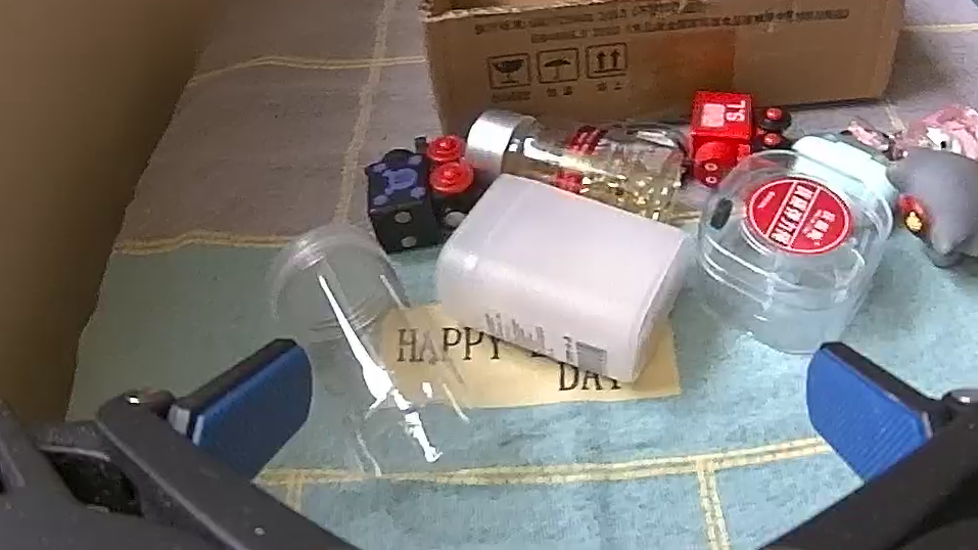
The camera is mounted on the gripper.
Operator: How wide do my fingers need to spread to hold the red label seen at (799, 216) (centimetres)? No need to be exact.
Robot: Around 4 centimetres across.
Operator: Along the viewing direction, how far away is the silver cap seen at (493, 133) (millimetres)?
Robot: Depth: 343 millimetres.
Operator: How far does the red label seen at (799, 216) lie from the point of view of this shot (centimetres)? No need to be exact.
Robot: Approximately 30 centimetres.
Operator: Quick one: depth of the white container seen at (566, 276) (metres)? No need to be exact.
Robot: Approximately 0.28 metres.
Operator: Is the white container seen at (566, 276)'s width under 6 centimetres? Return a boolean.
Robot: false
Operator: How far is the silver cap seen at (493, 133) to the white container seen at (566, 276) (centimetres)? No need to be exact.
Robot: Roughly 9 centimetres in a straight line.
